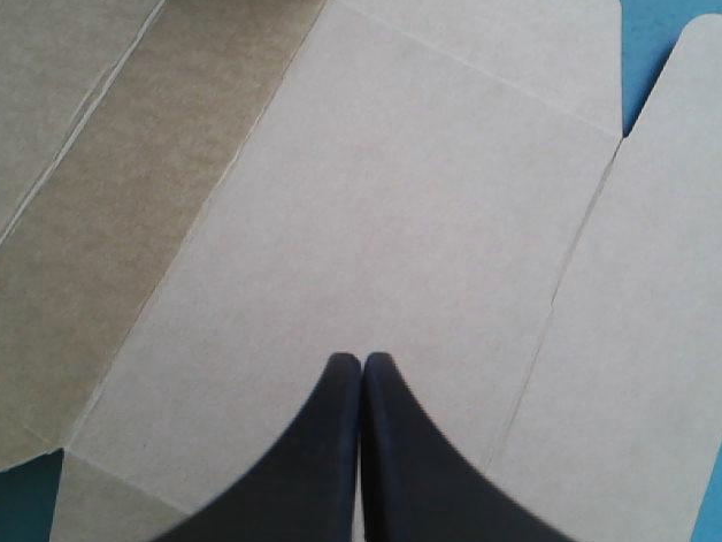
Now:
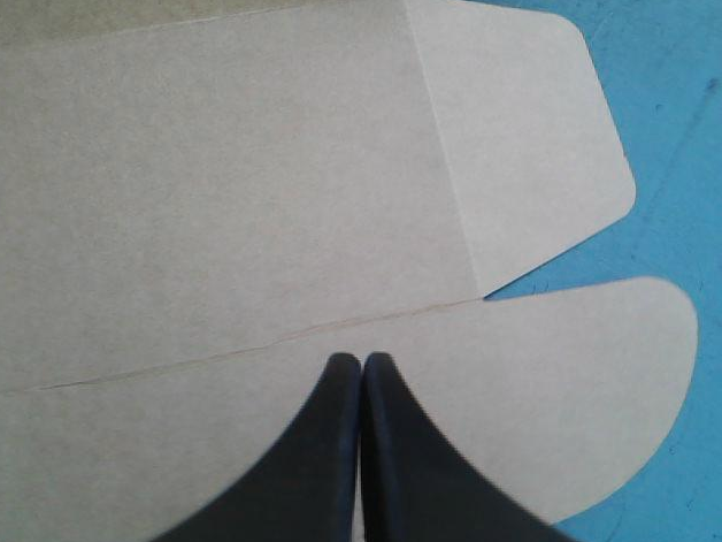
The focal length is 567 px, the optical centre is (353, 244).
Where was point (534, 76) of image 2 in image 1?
[517, 152]
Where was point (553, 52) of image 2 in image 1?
[535, 123]
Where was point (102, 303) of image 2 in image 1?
[112, 440]
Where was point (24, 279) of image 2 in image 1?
[34, 422]
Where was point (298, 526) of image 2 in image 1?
on the gripper
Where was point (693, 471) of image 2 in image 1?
out of view
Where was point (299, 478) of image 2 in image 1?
on the gripper
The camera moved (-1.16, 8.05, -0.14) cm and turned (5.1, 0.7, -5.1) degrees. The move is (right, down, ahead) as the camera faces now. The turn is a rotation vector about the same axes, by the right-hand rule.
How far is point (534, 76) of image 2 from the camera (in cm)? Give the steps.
Match in image 1: (517, 152)
Lens distortion: small
With the camera's turn undone = (517, 152) rotated by (-5.1, -0.7, 5.1) degrees = (513, 218)
Disparity in y = 218 - 76 = 142 px
Pixels from centre = 218 - 244 = -26 px
Depth = (focal length · move down - pixels from centre · move ahead) / disparity = (567 · 8.05 - (-26) · (-0.14)) / 142 = (4564.35 - 3.64) / 142 = 4560.71 / 142 = 32.1 cm
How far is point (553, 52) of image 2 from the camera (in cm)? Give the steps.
Match in image 1: (535, 123)
Lens distortion: small
With the camera's turn undone = (535, 123) rotated by (-5.1, -0.7, 5.1) degrees = (533, 191)
Disparity in y = 191 - 52 = 139 px
Pixels from centre = 191 - 244 = -53 px
Depth = (focal length · move down - pixels from centre · move ahead) / disparity = (567 · 8.05 - (-53) · (-0.14)) / 139 = (4564.35 - 7.42) / 139 = 4556.93 / 139 = 32.8 cm
